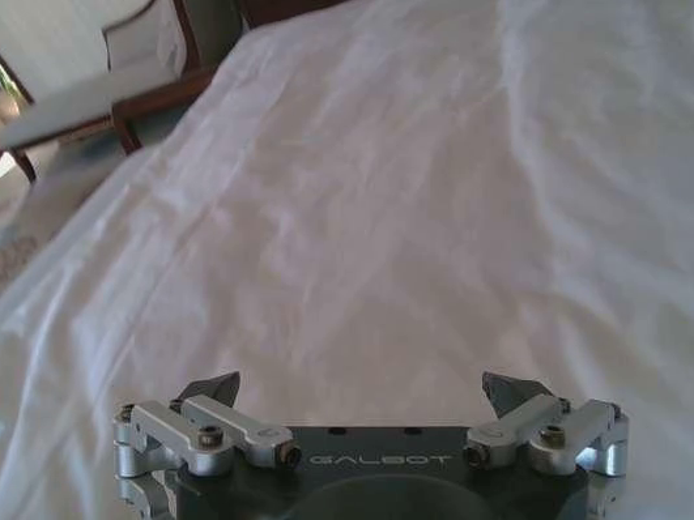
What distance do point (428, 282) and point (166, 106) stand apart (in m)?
1.438

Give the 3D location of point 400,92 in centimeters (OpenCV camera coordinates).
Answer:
(7.8, -24.6, 75.3)

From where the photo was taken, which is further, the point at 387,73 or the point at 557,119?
the point at 387,73

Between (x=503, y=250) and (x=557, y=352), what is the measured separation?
11.2 cm

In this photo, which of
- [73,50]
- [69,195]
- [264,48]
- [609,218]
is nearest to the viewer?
[609,218]

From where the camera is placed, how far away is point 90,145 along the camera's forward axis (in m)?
3.626

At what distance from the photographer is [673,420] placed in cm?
29.0

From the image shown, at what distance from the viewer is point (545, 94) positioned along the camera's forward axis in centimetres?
58.9

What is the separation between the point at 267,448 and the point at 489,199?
1.371ft

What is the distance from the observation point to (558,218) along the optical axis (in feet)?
1.458

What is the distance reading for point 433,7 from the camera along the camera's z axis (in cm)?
100.2

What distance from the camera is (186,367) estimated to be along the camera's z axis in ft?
1.475

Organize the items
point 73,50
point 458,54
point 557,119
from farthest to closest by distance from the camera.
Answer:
1. point 73,50
2. point 458,54
3. point 557,119

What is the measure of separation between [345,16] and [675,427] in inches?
45.35

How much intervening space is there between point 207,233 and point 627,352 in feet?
1.509

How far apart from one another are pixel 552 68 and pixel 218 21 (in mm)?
2751

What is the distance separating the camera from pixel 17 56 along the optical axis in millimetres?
3677

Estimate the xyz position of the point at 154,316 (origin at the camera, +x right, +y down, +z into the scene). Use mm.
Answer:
(-195, 58, 516)

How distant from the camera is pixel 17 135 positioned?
3.300 meters

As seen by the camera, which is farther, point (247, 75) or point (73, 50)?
point (73, 50)

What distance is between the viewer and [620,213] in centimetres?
42.5

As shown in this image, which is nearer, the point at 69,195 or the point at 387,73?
the point at 387,73

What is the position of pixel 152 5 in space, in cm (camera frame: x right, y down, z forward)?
(-124.1, -162.2, 323.1)
